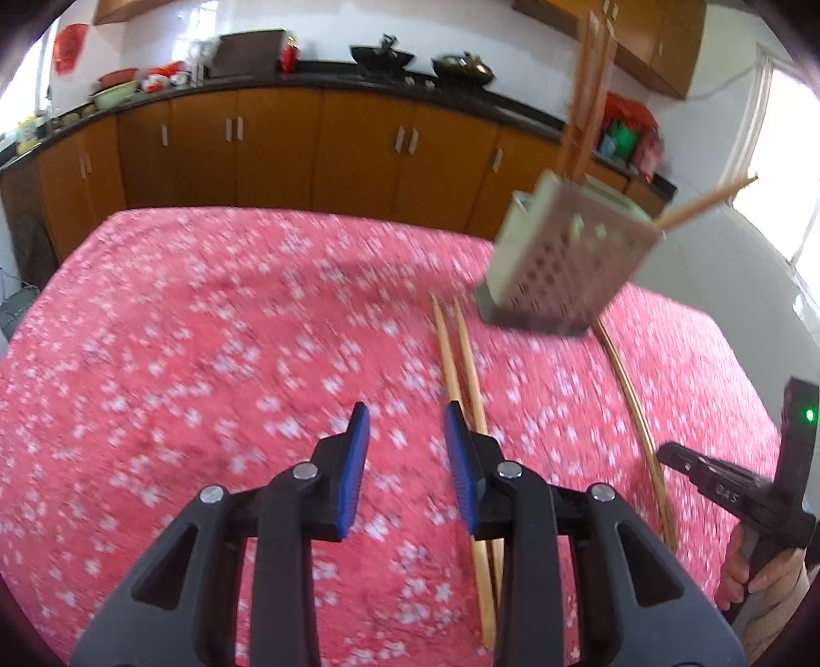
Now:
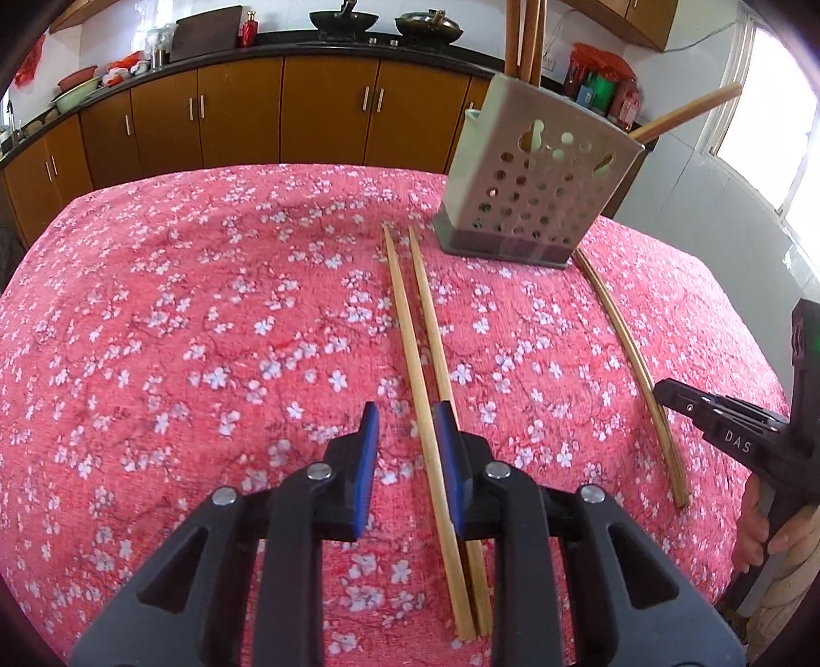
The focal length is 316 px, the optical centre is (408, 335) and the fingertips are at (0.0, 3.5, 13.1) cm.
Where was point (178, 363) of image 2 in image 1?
[250, 409]
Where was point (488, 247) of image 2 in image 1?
[522, 320]
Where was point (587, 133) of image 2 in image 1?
[617, 226]
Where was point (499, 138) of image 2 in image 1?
[544, 232]
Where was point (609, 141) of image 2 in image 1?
[635, 233]
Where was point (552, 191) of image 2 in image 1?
[582, 276]
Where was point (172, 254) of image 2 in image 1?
[234, 299]
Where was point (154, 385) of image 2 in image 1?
[226, 427]
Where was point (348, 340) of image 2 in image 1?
[406, 403]
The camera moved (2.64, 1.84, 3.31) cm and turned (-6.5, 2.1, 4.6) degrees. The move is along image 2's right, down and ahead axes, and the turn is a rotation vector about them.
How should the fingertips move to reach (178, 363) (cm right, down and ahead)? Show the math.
In image 1: (250, 409)
Lens distortion: too large to triangulate
Estimated depth ≈ 13.6 cm
Right of the camera ≈ -12.3 cm
Down from the camera ≈ 1.5 cm
From the fingertips = (right, down, depth) − fingertips = (-12.3, 1.5, 13.6) − (0.0, 3.5, 13.1) = (-12.3, -2.0, 0.5) cm
If I closed now, would that point be between the fingertips? no
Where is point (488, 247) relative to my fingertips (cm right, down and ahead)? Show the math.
In image 1: (522, 320)
Lens distortion: too large to triangulate
Estimated depth ≈ 24.1 cm
Right of the camera ≈ 6.4 cm
Down from the camera ≈ -7.1 cm
From the fingertips = (right, down, depth) − fingertips = (6.4, -7.1, 24.1) − (0.0, 3.5, 13.1) = (6.4, -10.6, 11.0) cm
If I closed now, would that point be between the fingertips? no
